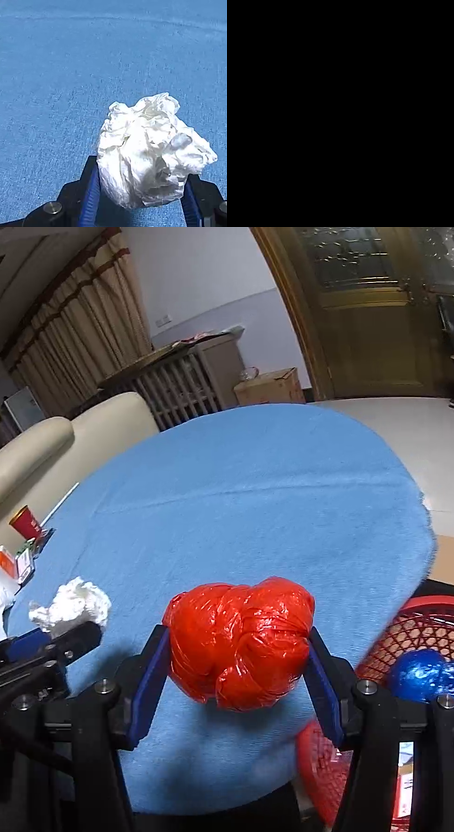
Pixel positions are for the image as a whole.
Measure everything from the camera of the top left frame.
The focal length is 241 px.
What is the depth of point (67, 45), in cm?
30.9
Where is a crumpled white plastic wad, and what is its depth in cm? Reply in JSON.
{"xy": [151, 152], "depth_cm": 10.1}
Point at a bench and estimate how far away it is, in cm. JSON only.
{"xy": [97, 27], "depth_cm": 33.6}
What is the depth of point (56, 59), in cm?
29.1
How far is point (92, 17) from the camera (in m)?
0.35
